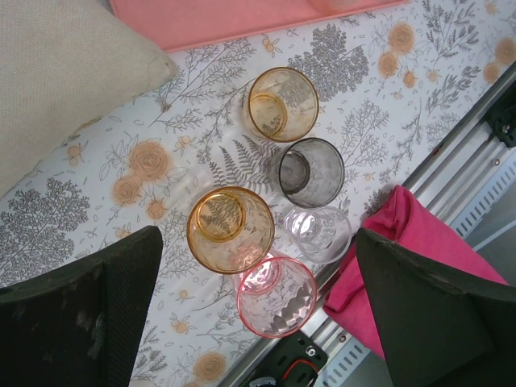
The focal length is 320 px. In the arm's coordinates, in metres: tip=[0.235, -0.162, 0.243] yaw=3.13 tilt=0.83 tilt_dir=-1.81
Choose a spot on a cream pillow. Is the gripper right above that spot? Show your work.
Cream pillow: at (74, 64)
Spot straight below the gripper: (213, 197)
Gap right in the picture ~ -0.114 m
Gap up in the picture ~ 0.112 m
Picture right, in the arm's axes = (cos(yaw), sin(yaw)) = (cos(3.13), sin(3.13)) = (-1.000, 0.012)
Picture up, in the arm's axes = (-sin(yaw), cos(yaw)) = (-0.012, -1.000)
Move = gap right * picture right + gap up * picture up = -0.114 * (-1.000, 0.012) + 0.112 * (-0.012, -1.000) = (0.113, -0.113) m
Goal = tip + move = (0.235, -0.162) + (0.113, -0.113) = (0.348, -0.275) m
Length of the move = sqrt(0.113**2 + (-0.113)**2) = 0.160 m
Lined up (within 0.02 m)? 0.160 >= 0.02, so no
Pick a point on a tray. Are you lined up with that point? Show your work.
Tray: at (178, 24)
Spot straight below the gripper: (213, 197)
Gap right in the picture ~ -0.038 m
Gap up in the picture ~ 0.195 m
Picture right, in the arm's axes = (cos(yaw), sin(yaw)) = (cos(3.13), sin(3.13)) = (-1.000, 0.012)
Picture up, in the arm's axes = (-sin(yaw), cos(yaw)) = (-0.012, -1.000)
Move = gap right * picture right + gap up * picture up = -0.038 * (-1.000, 0.012) + 0.195 * (-0.012, -1.000) = (0.036, -0.195) m
Goal = tip + move = (0.235, -0.162) + (0.036, -0.195) = (0.271, -0.357) m
Length of the move = sqrt(0.036**2 + (-0.195)**2) = 0.198 m
Lined up (within 0.02 m)? 0.198 >= 0.02, so no
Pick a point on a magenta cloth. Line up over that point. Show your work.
Magenta cloth: at (401, 219)
Spot straight below the gripper: (213, 197)
Gap right in the picture ~ 0.231 m
Gap up in the picture ~ -0.030 m
Picture right, in the arm's axes = (cos(yaw), sin(yaw)) = (cos(3.13), sin(3.13)) = (-1.000, 0.012)
Picture up, in the arm's axes = (-sin(yaw), cos(yaw)) = (-0.012, -1.000)
Move = gap right * picture right + gap up * picture up = 0.231 * (-1.000, 0.012) + (-0.030) * (-0.012, -1.000) = (-0.231, 0.033) m
Goal = tip + move = (0.235, -0.162) + (-0.231, 0.033) = (0.004, -0.129) m
Length of the move = sqrt((-0.231)**2 + 0.033**2) = 0.233 m
Lined up already (within 0.02 m)? 0.233 >= 0.02, so no
